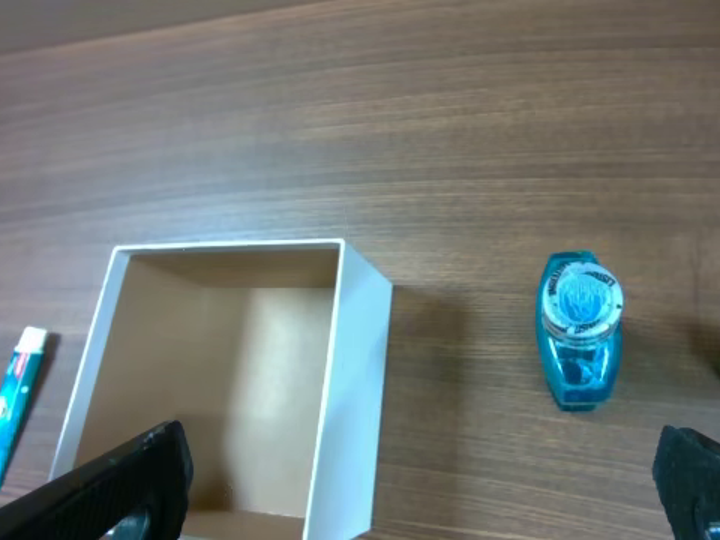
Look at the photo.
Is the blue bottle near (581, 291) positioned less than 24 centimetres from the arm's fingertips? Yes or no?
Yes

